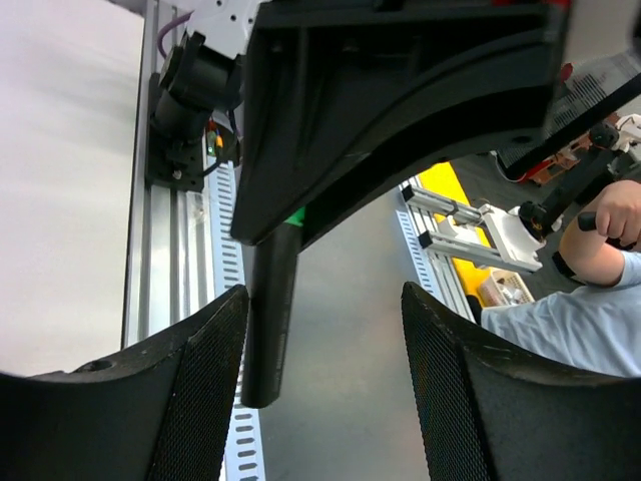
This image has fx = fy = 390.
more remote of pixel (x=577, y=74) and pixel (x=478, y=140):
Pixel (x=577, y=74).
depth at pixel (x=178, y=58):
41.3 cm.
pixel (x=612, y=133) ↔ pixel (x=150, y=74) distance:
80.4 cm.
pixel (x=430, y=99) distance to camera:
11.7 cm.
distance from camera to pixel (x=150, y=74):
56.1 cm.
